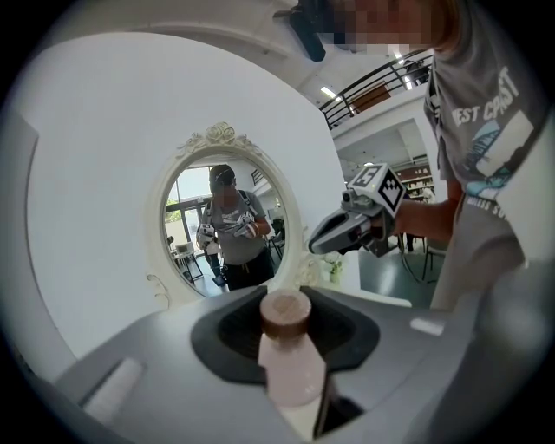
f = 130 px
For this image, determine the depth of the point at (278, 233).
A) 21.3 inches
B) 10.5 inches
A)
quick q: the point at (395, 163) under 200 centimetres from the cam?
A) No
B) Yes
A)
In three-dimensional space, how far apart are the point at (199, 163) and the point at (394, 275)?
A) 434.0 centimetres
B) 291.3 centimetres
B)
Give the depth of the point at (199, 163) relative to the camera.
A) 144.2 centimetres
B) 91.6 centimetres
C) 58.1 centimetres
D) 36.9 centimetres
D)
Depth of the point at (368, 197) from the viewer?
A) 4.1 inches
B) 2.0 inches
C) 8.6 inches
C)
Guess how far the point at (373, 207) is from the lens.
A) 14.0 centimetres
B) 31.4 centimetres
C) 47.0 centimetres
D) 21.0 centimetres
D)
